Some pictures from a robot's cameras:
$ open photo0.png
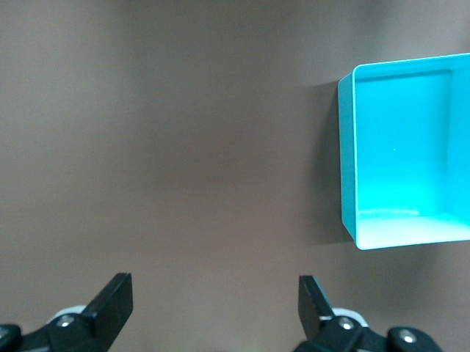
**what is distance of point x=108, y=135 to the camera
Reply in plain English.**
The depth is 571 mm.

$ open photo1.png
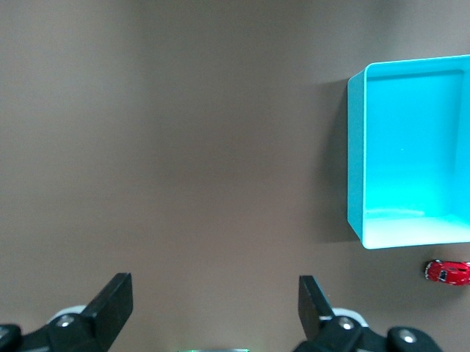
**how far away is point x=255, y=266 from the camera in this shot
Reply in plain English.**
That's 633 mm.

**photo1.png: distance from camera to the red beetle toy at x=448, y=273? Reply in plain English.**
Maybe 605 mm.

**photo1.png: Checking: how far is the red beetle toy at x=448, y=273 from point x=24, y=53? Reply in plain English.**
That's roughly 970 mm.

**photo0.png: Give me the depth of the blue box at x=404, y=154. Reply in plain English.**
It's 578 mm away.

